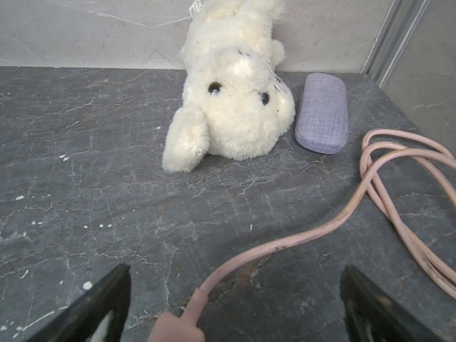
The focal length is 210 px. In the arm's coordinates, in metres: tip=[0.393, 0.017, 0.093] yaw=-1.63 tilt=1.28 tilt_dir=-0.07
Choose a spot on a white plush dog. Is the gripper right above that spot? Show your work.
White plush dog: at (232, 119)
Where the gripper would land: (234, 319)
Offset right in the image ≈ -0.007 m
Offset up in the image ≈ 0.140 m
Image right, in the arm's axes = (cos(yaw), sin(yaw)) = (cos(-1.63), sin(-1.63)) = (-0.059, -0.998)
Image up, in the arm's axes = (-sin(yaw), cos(yaw)) = (0.998, -0.059)
Move = offset right * image right + offset up * image up = -0.007 * (-0.059, -0.998) + 0.140 * (0.998, -0.059) = (0.140, -0.001) m
Target = tip + move = (0.393, 0.017) + (0.140, -0.001) = (0.533, 0.016) m
Length of the move = sqrt(0.140^2 + (-0.001)^2) = 0.140 m
Lined up (within 0.02 m)? 0.140 >= 0.02, so no
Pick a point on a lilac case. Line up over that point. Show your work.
Lilac case: at (321, 128)
Where the gripper would land: (234, 319)
Offset right in the image ≈ 0.098 m
Offset up in the image ≈ 0.169 m
Image right, in the arm's axes = (cos(yaw), sin(yaw)) = (cos(-1.63), sin(-1.63)) = (-0.059, -0.998)
Image up, in the arm's axes = (-sin(yaw), cos(yaw)) = (0.998, -0.059)
Move = offset right * image right + offset up * image up = 0.098 * (-0.059, -0.998) + 0.169 * (0.998, -0.059) = (0.163, -0.108) m
Target = tip + move = (0.393, 0.017) + (0.163, -0.108) = (0.556, -0.091) m
Length of the move = sqrt(0.163^2 + (-0.108)^2) = 0.196 m
Already lined up (within 0.02 m)? 0.196 >= 0.02, so no
